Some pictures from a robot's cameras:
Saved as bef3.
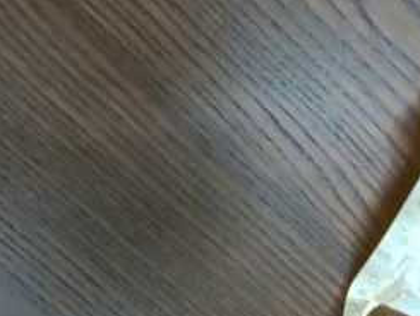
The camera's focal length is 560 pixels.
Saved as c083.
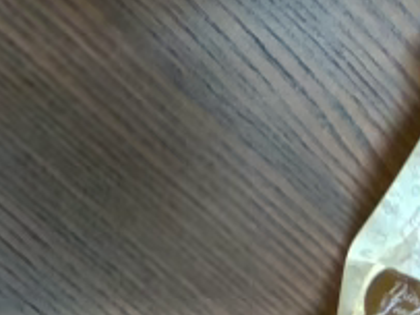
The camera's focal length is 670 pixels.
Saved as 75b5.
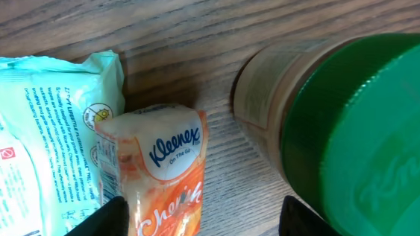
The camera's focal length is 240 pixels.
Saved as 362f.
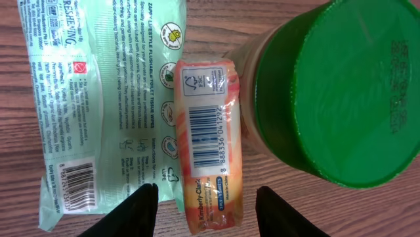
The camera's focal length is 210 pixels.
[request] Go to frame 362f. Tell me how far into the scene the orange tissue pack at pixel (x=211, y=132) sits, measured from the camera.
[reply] 0.086 m
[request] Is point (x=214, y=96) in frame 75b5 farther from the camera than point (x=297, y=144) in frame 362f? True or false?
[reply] True
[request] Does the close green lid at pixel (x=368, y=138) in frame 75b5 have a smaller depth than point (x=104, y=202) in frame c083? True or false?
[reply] True
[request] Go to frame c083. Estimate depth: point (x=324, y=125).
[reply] 0.195 m
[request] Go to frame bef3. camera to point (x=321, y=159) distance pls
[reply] 0.193 m
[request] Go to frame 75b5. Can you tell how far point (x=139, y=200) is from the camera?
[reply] 0.095 m
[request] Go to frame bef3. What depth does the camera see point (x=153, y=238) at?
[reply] 0.191 m
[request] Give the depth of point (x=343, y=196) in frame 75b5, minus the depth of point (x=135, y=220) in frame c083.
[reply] -0.126 m
